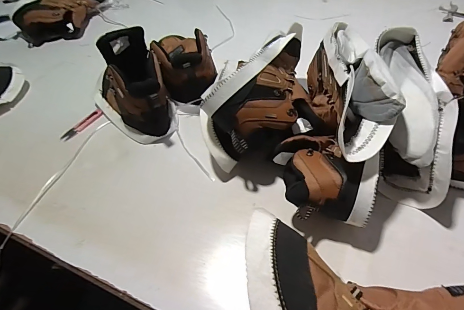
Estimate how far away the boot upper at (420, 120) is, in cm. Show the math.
Endpoints: (414, 28), (419, 209)
Real size ≈ 28.3 cm
Size in pixels = sqrt((419 - 414)^2 + (209 - 28)^2) = 181 px
Focal length ≈ 300 px
Depth = focal length * real size / size in pixels = 300 * 28.3 / 181 = 46.9 cm
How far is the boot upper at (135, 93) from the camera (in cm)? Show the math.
Endpoints: (109, 31), (149, 144)
Real size ≈ 24.5 cm
Size in pixels = sqrt((149 - 109)^2 + (144 - 31)^2) = 120 px
Depth = focal length * real size / size in pixels = 300 * 24.5 / 120 = 61.2 cm
